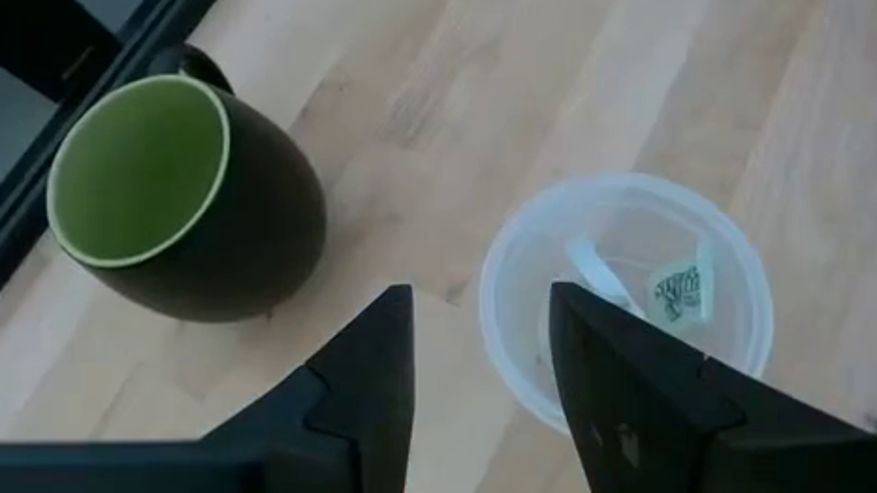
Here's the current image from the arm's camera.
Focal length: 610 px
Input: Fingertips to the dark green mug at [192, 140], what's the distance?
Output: around 0.206m
